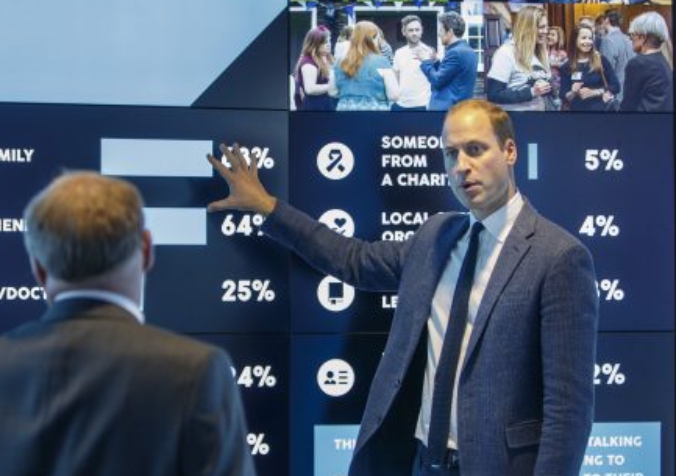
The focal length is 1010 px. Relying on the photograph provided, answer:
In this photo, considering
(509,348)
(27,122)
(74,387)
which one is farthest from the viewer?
(27,122)

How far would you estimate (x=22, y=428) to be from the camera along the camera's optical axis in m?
1.45

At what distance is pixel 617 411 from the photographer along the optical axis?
319 cm

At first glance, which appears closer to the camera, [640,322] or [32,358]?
[32,358]

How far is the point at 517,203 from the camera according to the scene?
2.57 meters

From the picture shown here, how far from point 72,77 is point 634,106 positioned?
175 centimetres

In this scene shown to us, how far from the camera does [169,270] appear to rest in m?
3.10

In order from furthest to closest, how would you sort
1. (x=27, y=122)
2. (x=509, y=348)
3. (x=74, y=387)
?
1. (x=27, y=122)
2. (x=509, y=348)
3. (x=74, y=387)

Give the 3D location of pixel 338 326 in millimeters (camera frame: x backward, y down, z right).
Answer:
(-3163, 278, 0)

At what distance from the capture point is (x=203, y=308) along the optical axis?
3109mm

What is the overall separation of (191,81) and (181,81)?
0.09 ft

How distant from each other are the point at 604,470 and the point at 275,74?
5.31 ft

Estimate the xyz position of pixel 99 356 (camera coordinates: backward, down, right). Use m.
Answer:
(-1.43, 0.17, -0.34)

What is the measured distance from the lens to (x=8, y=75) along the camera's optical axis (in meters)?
3.02

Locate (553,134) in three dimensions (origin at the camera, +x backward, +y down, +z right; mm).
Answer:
(-3191, -325, 679)

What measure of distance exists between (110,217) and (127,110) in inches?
65.2

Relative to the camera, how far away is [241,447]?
149cm

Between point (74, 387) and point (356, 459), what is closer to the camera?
point (74, 387)

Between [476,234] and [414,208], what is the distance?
0.62m

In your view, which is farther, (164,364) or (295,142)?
(295,142)

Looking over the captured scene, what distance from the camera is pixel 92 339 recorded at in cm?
145

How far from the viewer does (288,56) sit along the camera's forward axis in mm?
3139

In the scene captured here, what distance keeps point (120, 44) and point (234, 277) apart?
790mm
